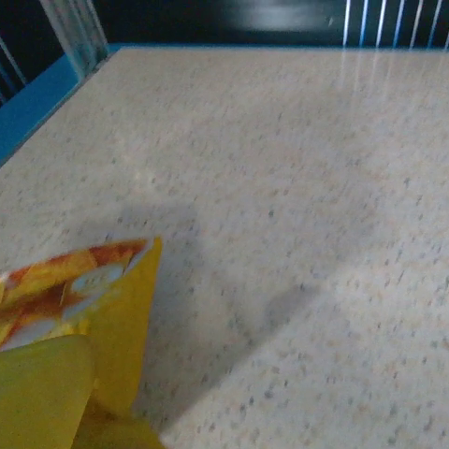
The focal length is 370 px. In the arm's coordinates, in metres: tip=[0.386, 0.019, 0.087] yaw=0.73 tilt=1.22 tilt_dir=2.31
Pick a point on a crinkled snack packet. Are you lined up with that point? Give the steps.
Crinkled snack packet: at (72, 289)
Going straight down, the gripper lands at: (281, 435)
Error right in the image ≈ -0.085 m
Error up in the image ≈ 0.043 m
Image right, in the arm's axes = (cos(yaw), sin(yaw)) = (cos(0.73), sin(0.73)) = (0.745, 0.667)
Image up, in the arm's axes = (-sin(yaw), cos(yaw)) = (-0.667, 0.745)
Move = error right × image right + error up × image up = -0.085 × (0.745, 0.667) + 0.043 × (-0.667, 0.745) = (-0.092, -0.025) m
Target = tip + move = (0.386, 0.019) + (-0.092, -0.025) = (0.294, -0.006) m
Length of the move = √((-0.092)² + (-0.025)²) = 0.095 m
Lined up (within 0.02 m)? 0.095 ≥ 0.02, so no
